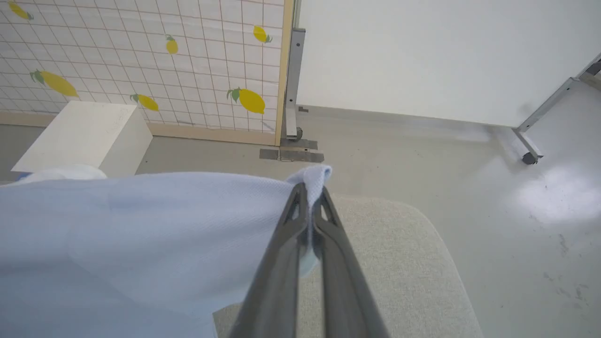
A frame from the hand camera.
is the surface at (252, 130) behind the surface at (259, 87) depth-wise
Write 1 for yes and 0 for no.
1
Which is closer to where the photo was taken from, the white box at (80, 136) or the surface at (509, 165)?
white box at (80, 136)
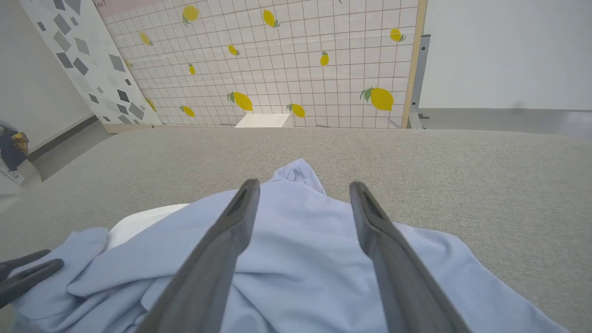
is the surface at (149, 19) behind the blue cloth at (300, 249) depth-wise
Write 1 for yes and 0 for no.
1
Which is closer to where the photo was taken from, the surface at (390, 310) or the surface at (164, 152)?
surface at (390, 310)
